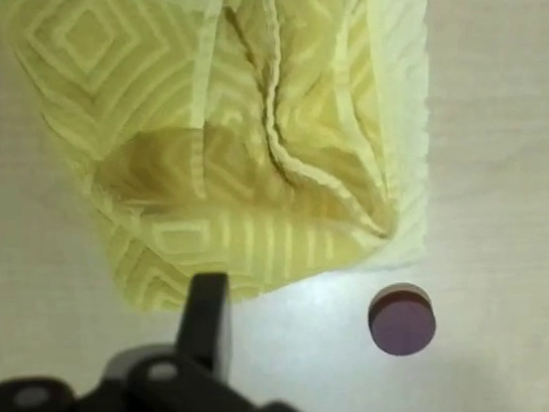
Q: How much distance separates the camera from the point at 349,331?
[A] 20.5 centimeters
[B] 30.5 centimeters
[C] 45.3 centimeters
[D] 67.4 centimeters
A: [C]
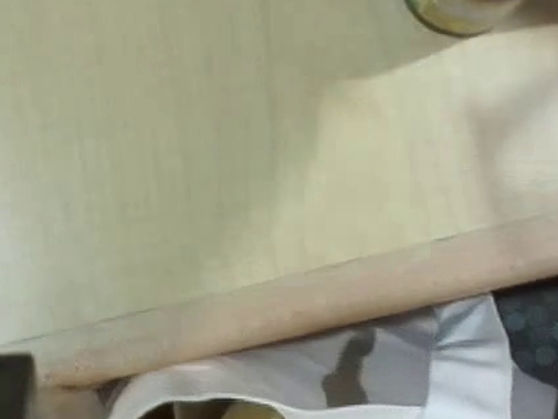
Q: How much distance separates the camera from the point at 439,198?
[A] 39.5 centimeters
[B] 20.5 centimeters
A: [A]
